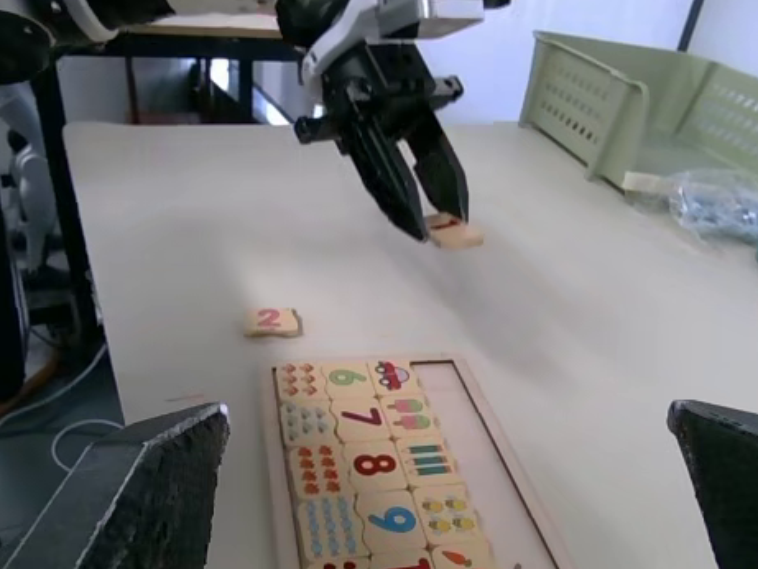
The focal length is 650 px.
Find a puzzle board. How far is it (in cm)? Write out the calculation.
Position in the image: (400, 485)
Opposite edges: (273, 525), (532, 488)
Size in pixels = √((532 − 273)² + (525 − 488)²) = 262 px
Physical size ≈ 12.9 cm
Distance from the camera = focal length × physical size ÷ size in pixels = 650 × 12.9 ÷ 262 = 32.0 cm
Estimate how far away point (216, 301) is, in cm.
43.7
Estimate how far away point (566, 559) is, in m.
0.29
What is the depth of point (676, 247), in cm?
58.8
